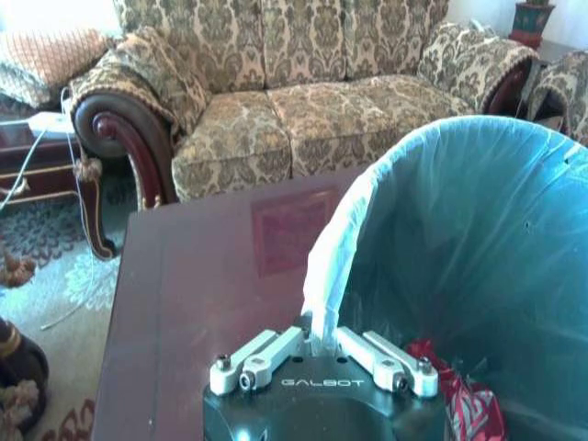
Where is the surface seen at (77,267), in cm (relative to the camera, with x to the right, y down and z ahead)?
(-108.4, 16.4, 146.1)

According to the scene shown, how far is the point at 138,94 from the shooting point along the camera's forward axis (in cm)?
117.5

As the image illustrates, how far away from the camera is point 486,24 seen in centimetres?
245.0

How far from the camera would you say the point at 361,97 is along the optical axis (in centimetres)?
165.9

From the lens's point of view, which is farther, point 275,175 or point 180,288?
point 275,175

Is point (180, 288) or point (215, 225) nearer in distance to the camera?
point (180, 288)

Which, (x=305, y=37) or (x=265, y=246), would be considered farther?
(x=305, y=37)

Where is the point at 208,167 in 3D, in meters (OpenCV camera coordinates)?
(-0.385, -0.179, 1.283)

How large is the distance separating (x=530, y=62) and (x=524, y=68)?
3.9cm

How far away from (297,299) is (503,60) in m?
1.587

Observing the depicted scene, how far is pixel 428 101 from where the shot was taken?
1633 mm

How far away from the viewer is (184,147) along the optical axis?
1288mm

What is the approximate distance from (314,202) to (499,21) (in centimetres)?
254.4

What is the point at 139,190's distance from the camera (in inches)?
50.80

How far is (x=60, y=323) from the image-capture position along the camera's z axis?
1.284 metres

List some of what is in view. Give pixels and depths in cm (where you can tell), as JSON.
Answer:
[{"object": "sofa", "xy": [304, 101], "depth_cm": 158.6}, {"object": "whitish bag liner", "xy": [332, 258]}]

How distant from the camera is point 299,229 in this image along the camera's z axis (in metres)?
0.853

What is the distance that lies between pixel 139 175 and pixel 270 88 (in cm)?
84.6
